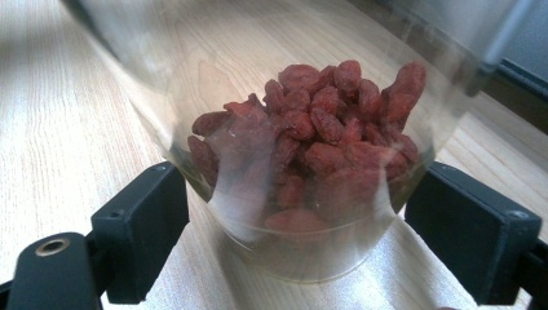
What's the range from the camera to the spot at pixel 27,18?
246 mm.
Compute the depth of the spot at pixel 45,114 in camera coordinates.
170 mm.
Camera distance of the spot at pixel 472,222?
65 mm.
Tell me how far into the scene the spot at pixel 13,113 sits, measured from the camera.
174 mm.
From the camera's point of view, which is nearer: the spot at pixel 496,83 or the spot at pixel 370,295?
The spot at pixel 370,295.
What depth would a depth sensor at the camera report for the spot at pixel 400,257?
101 mm.
